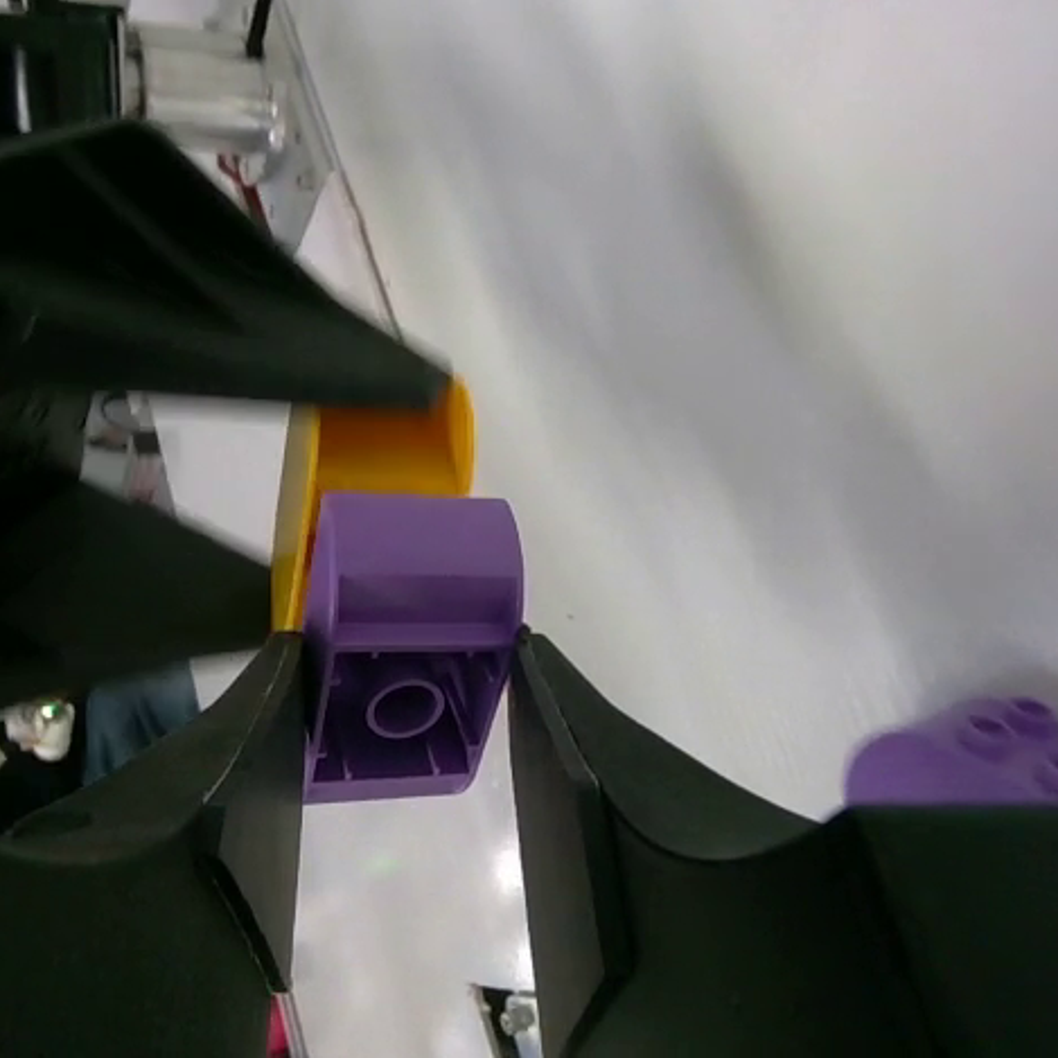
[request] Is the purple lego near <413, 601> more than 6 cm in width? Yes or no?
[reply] No
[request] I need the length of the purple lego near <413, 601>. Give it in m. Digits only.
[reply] 0.051
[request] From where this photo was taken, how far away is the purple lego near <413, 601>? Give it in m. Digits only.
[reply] 0.134
